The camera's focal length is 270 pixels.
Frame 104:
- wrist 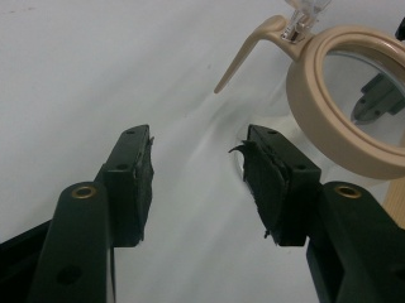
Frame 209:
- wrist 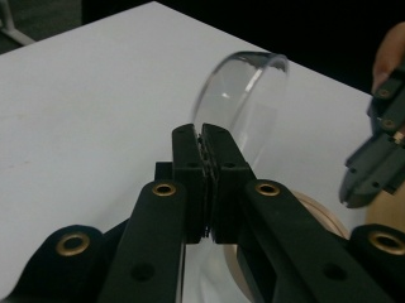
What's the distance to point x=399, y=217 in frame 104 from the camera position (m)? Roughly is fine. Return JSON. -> {"estimate_m": 0.23}
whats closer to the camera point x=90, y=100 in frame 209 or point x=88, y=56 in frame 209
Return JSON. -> {"estimate": "point x=90, y=100 in frame 209"}
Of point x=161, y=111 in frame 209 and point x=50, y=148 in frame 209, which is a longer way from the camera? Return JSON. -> {"estimate": "point x=161, y=111 in frame 209"}
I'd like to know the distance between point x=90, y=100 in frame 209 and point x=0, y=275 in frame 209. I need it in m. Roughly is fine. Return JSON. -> {"estimate_m": 0.22}
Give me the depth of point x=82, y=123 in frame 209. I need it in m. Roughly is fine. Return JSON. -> {"estimate_m": 0.31}
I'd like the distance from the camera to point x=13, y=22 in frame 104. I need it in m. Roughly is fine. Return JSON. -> {"estimate_m": 0.20}
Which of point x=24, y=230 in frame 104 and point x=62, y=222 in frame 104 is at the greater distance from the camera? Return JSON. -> {"estimate": "point x=24, y=230 in frame 104"}
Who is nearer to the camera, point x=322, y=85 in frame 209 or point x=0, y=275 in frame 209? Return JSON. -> {"estimate": "point x=0, y=275 in frame 209"}
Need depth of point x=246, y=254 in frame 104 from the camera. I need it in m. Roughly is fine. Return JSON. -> {"estimate_m": 0.18}
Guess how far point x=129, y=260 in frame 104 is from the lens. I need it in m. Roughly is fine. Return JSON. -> {"estimate_m": 0.16}
